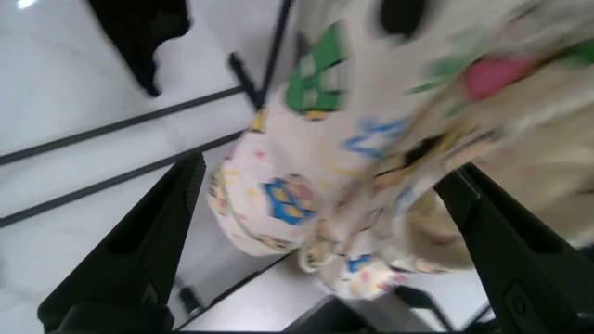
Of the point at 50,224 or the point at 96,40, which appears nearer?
the point at 50,224

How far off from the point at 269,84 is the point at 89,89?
483 mm

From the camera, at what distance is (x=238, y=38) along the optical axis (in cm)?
103.1

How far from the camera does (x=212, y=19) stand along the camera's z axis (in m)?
1.031

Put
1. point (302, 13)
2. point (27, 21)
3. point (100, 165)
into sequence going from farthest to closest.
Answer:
point (27, 21)
point (100, 165)
point (302, 13)

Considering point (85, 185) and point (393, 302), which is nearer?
point (393, 302)

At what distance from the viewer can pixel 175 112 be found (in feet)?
2.761

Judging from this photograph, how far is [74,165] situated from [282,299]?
59.5 centimetres

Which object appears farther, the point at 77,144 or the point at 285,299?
the point at 77,144

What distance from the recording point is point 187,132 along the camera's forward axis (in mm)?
828

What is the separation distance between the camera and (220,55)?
97.5 centimetres

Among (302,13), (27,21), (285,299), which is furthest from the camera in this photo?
(27,21)

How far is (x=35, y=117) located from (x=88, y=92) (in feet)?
0.437

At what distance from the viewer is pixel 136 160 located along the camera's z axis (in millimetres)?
758

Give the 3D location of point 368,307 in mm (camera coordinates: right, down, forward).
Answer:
(124, 232, 505)

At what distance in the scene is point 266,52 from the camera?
1.034 meters

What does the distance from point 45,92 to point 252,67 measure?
57.0 cm

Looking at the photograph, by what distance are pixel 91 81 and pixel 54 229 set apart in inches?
16.14

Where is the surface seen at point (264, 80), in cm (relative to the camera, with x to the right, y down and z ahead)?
(-7.9, -24.1, 81.1)

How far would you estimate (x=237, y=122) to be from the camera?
2.902 ft

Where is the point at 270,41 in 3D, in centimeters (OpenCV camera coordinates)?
(-8.4, -45.4, 106.1)

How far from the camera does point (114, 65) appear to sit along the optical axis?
0.854m

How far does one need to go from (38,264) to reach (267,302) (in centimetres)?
50.3
